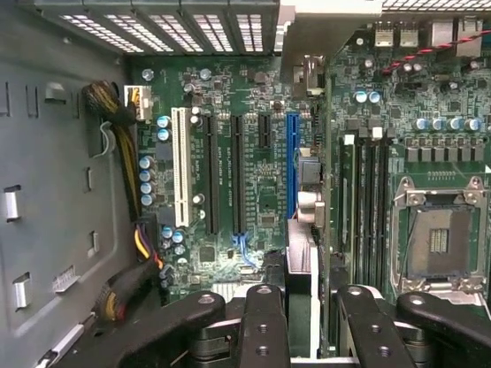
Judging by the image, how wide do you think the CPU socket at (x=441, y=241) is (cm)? 7.7
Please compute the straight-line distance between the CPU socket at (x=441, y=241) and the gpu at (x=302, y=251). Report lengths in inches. 7.3
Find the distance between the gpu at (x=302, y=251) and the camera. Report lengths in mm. 134
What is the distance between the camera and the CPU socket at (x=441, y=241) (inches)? 10.7
